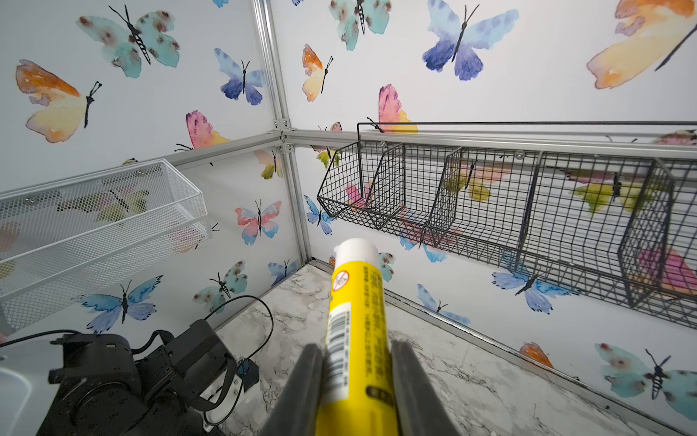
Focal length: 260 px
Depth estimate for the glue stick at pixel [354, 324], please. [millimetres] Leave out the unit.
81
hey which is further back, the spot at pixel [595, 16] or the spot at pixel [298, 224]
spot at pixel [298, 224]
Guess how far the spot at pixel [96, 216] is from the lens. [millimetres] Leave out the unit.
487
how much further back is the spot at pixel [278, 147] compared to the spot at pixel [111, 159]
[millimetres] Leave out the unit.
264
